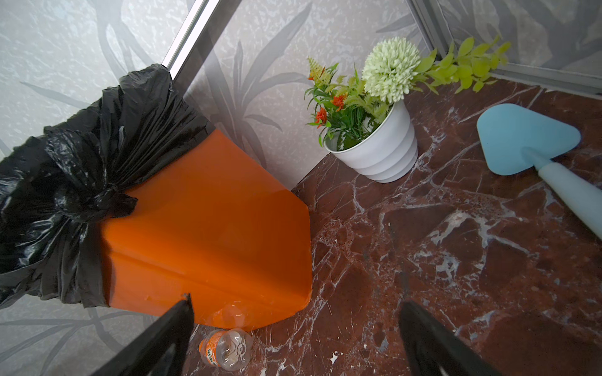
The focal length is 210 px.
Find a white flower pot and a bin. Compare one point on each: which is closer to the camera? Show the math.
White flower pot: at (375, 156), depth: about 30.9 cm
Bin: at (208, 228), depth: about 27.7 cm
Depths: 27.7 < 30.9
Closer to the camera: bin
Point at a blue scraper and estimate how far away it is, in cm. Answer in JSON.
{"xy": [521, 139], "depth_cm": 24.8}
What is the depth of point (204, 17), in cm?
37.9
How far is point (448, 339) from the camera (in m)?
0.067
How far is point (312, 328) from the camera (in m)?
0.339
